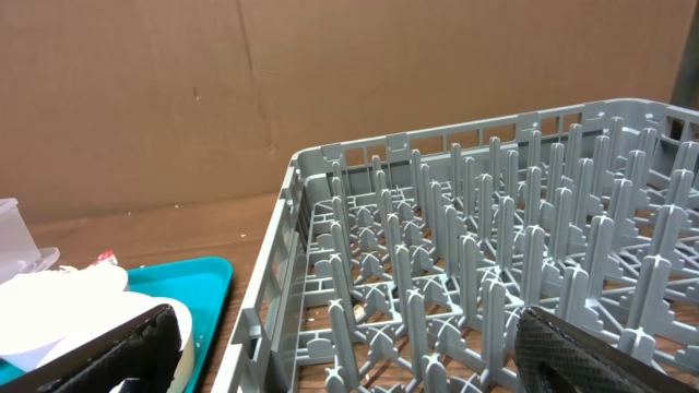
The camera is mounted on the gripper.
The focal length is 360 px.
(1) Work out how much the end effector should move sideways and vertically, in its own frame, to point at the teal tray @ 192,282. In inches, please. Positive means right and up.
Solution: [-7.6, -8.3]
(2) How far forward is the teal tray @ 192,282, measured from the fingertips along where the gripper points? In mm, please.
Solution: 282
